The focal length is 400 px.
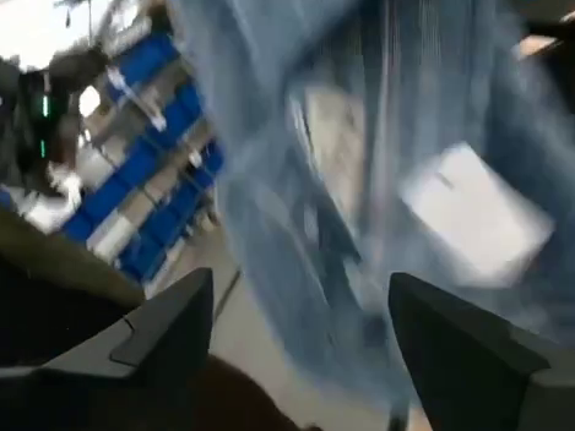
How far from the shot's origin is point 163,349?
0.066 m

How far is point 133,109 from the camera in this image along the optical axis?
3580 mm

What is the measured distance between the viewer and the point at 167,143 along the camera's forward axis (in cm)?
364.0

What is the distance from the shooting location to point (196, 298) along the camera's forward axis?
0.085 m

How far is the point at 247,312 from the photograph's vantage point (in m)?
2.206

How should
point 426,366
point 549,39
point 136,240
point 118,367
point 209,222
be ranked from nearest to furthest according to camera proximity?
point 118,367 → point 426,366 → point 549,39 → point 136,240 → point 209,222

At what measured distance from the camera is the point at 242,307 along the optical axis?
2.299 meters

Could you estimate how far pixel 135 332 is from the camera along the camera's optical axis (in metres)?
0.067

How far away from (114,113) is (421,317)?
3.870m

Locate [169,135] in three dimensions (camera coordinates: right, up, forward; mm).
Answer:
(-1110, 754, 3676)

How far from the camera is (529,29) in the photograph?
1.845ft

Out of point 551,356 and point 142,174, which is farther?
point 142,174

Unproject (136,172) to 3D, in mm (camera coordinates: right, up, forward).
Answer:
(-1310, 377, 3370)

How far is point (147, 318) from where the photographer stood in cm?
7.2

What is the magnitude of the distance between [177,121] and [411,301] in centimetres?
392.8

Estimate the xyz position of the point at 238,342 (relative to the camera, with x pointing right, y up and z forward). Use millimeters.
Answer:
(-258, -661, 2050)

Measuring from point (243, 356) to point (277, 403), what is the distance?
1.420 feet

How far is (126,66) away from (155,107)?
416 millimetres

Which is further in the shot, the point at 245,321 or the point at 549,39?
the point at 245,321

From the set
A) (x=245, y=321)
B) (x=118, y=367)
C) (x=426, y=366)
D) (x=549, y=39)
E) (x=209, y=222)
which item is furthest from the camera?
(x=209, y=222)

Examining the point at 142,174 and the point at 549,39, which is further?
the point at 142,174

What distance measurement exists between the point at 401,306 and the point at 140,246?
11.054ft

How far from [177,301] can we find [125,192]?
3441mm
